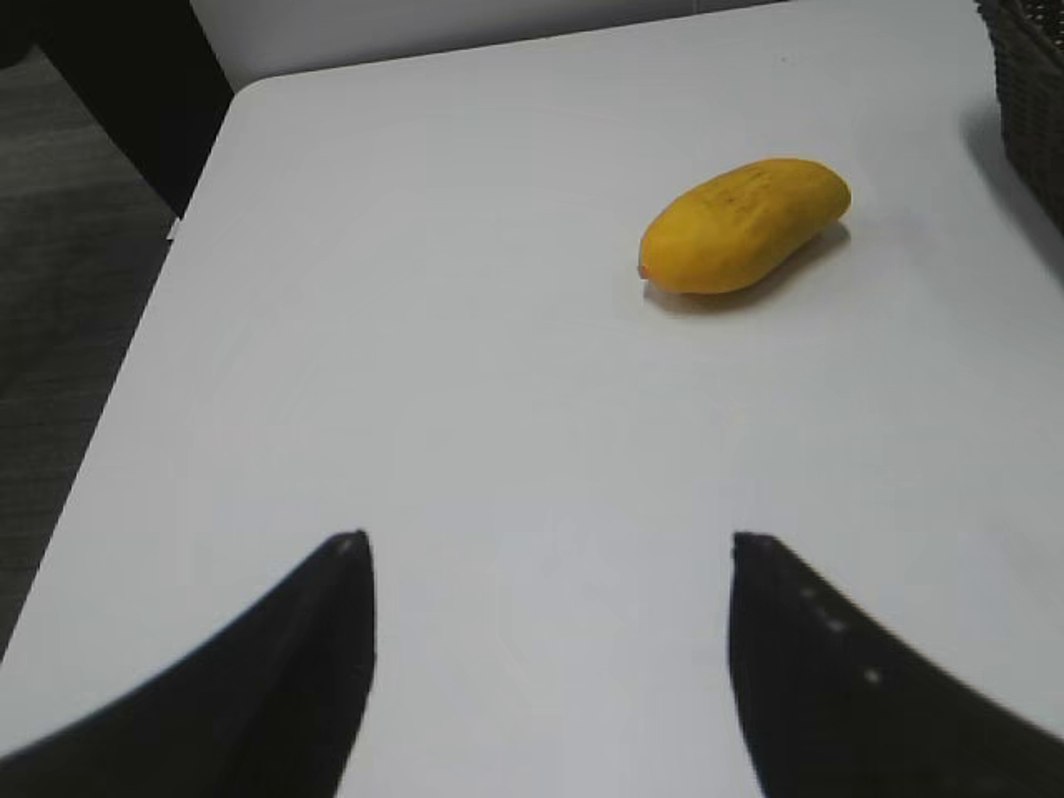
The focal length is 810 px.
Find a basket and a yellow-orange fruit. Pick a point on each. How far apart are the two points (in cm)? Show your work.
Basket: pixel (1026, 50), depth ~ 39.6 cm
Yellow-orange fruit: pixel (745, 226), depth ~ 41.4 cm
Offset across the image ~ 15.3 cm
Depth offset = 41.4 - 39.6 = 1.8 cm
Distance = sqrt(offset across the image**2 + depth offset**2) = sqrt(15.3**2 + 1.8**2) = 15.4 cm
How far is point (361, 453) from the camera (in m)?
0.412
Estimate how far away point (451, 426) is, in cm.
41.8
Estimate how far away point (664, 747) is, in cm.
31.4
